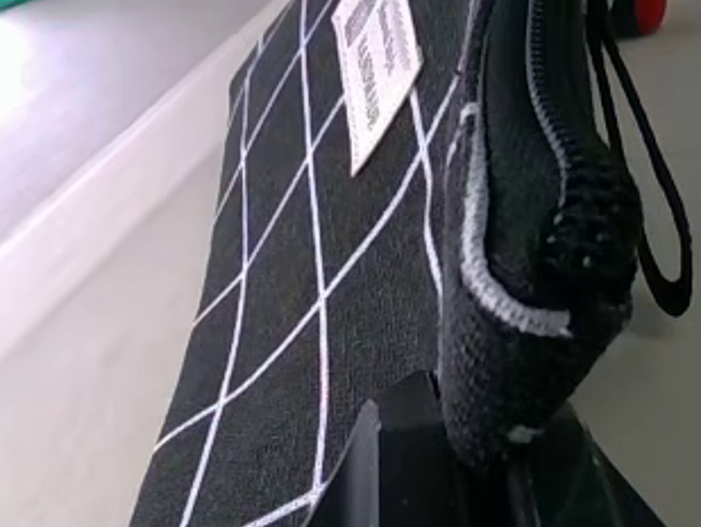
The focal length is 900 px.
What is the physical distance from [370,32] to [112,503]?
109 mm

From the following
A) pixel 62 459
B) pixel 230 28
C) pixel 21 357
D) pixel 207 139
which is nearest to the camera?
pixel 62 459

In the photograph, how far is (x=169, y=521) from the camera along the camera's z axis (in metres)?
0.158

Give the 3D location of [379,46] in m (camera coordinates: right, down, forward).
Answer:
(0.006, -0.043, 0.185)

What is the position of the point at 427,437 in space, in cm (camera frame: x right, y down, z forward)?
(0.6, 1.4, 7.3)

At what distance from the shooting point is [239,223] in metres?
0.226

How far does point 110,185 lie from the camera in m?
0.296

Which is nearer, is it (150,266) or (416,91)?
(416,91)

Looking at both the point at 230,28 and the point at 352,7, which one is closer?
the point at 352,7

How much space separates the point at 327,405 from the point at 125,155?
194 mm

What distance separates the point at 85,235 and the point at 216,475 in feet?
0.451

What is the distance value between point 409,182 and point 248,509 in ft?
0.194

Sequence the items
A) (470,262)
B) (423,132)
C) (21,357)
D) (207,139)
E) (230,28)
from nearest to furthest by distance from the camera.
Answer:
(470,262) < (423,132) < (21,357) < (207,139) < (230,28)

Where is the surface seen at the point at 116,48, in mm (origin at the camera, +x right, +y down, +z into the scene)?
(-104, -94, 414)

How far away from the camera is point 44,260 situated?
27.0 cm

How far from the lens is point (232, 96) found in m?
0.294

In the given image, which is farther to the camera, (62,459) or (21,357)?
(21,357)

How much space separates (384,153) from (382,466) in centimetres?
10.1

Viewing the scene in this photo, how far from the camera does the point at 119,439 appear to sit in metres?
0.191

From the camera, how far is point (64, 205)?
29.4 cm

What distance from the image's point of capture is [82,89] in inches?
15.11

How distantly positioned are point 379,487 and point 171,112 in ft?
0.912

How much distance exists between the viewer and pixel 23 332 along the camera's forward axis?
9.44 inches
